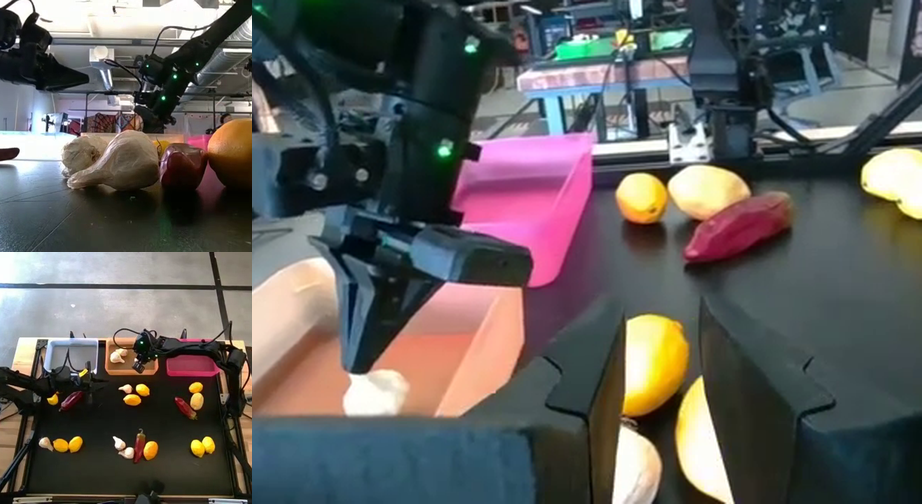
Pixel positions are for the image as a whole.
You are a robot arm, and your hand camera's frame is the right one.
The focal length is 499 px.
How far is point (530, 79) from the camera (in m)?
1.639
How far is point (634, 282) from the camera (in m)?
0.426
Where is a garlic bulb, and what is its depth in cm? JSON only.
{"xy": [375, 393], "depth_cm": 29.9}
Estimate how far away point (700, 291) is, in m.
0.403
